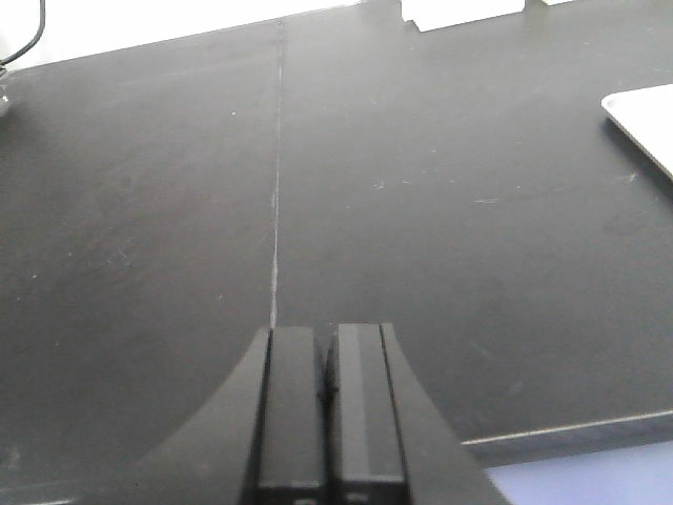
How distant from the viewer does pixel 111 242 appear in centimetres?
40.4

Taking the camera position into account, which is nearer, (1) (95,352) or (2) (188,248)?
(1) (95,352)

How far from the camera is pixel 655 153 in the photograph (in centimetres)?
35.5

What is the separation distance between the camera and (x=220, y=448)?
0.07 meters

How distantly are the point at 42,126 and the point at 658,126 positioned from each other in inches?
25.28

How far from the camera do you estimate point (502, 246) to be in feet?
1.05

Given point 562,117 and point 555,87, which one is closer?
point 562,117

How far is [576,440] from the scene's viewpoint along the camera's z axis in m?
0.23

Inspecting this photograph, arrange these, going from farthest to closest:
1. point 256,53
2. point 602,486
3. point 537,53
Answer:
1. point 256,53
2. point 537,53
3. point 602,486

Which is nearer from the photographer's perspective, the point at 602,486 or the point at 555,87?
the point at 602,486

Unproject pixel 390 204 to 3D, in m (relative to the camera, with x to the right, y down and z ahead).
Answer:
(0.047, -0.019, 0.376)

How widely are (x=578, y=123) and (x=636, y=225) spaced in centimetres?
13.2

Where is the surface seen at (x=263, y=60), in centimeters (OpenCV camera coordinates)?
(-8.1, -22.3, 68.0)

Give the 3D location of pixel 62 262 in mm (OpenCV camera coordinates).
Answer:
(-199, 24, 395)

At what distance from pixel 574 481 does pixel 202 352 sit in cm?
19.5

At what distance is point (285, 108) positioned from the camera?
544 millimetres

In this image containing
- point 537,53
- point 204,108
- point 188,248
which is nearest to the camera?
point 188,248

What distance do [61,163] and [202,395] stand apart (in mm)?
373

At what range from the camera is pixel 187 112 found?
589mm

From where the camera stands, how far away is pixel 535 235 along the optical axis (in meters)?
0.32

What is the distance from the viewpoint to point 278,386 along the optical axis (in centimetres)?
9.5

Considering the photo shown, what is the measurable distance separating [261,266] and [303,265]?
0.096 ft

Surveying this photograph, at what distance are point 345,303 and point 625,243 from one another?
0.17m
